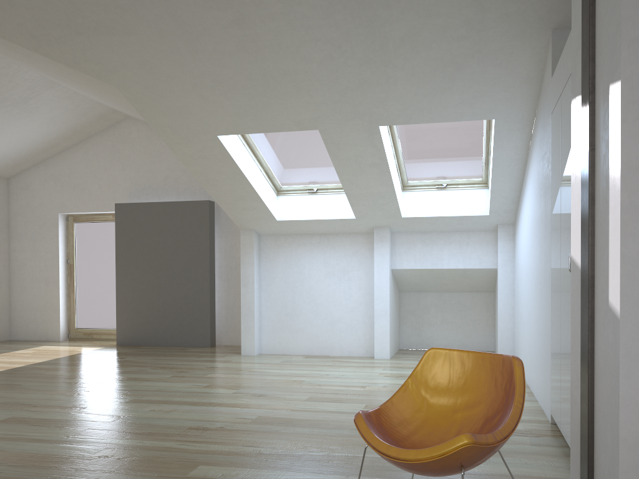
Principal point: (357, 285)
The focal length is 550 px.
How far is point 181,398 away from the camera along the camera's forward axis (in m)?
4.93

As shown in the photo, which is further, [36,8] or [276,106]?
[276,106]

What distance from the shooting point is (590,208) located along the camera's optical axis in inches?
74.3

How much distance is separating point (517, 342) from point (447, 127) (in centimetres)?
264

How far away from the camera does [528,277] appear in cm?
540

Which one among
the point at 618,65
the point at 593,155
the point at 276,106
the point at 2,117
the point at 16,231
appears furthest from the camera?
the point at 16,231

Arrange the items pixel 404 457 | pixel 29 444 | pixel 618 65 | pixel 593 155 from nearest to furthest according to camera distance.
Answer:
pixel 618 65
pixel 593 155
pixel 404 457
pixel 29 444

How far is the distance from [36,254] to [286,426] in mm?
7489

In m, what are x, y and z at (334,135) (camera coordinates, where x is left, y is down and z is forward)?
(0.22, -1.45, 5.38)

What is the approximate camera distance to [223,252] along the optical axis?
8.71 m

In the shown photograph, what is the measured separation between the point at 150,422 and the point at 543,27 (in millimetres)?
4059

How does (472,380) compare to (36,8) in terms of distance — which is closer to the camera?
(472,380)

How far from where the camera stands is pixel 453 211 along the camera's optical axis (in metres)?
6.76

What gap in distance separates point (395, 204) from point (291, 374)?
2328mm

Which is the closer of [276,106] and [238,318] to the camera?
[276,106]

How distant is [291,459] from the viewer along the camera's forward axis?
327 cm

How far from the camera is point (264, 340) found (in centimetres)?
770

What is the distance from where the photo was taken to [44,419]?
4208 mm

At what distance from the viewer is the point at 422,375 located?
109 inches

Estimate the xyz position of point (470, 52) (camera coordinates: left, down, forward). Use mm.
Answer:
(-862, -1786, 4248)

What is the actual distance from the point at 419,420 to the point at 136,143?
7.99 m

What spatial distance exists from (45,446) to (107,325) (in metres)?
6.29

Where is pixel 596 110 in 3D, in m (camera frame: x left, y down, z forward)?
(-0.80, -0.59, 1.86)
